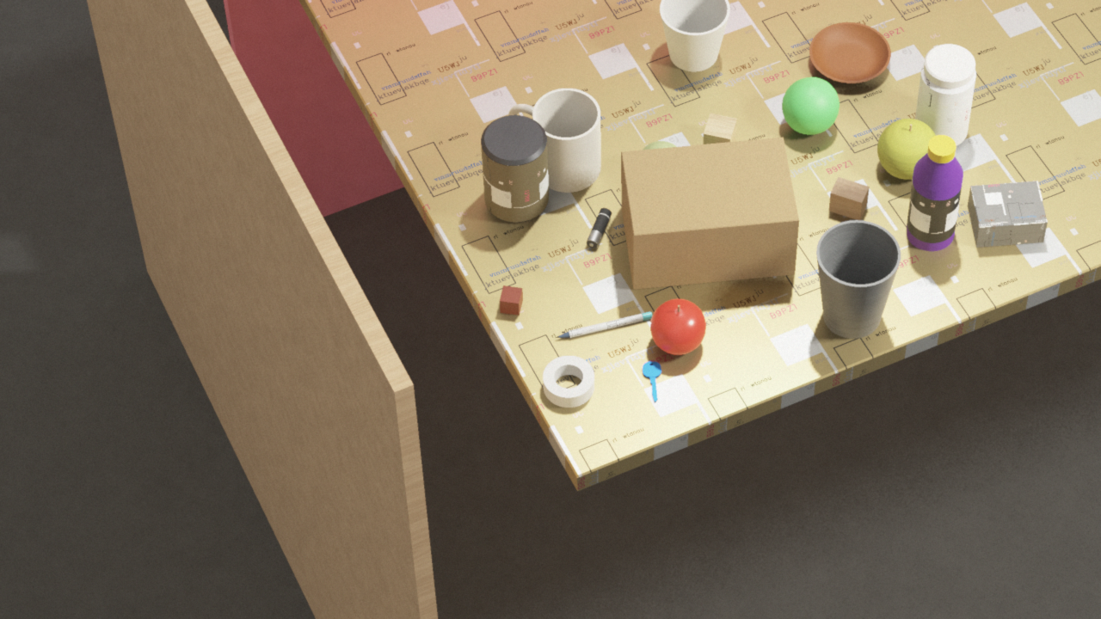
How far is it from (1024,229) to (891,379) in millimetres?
973

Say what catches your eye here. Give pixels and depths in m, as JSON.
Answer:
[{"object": "battery", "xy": [599, 228], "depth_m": 3.202}, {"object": "bottle", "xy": [935, 196], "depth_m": 3.112}]

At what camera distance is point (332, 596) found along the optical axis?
366.4 cm

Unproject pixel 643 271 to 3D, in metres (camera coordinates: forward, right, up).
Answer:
(3.141, 0.104, 0.043)

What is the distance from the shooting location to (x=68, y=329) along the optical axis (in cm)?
421.0

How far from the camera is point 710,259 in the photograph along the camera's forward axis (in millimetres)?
3135

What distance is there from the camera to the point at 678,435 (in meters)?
3.049

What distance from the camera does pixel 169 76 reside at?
3.348 metres

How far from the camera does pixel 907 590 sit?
391.1 cm

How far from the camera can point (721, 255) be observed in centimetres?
313.2

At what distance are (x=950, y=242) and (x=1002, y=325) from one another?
101.6 cm

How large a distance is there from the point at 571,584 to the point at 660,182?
0.958 m

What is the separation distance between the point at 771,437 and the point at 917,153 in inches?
37.02

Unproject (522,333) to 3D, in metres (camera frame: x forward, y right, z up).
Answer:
(3.134, -0.031, -0.026)

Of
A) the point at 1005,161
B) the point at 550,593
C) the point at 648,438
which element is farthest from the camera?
the point at 550,593

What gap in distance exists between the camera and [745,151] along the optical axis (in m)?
3.155

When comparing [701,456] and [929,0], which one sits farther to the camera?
[701,456]

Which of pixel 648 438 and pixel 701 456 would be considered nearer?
pixel 648 438
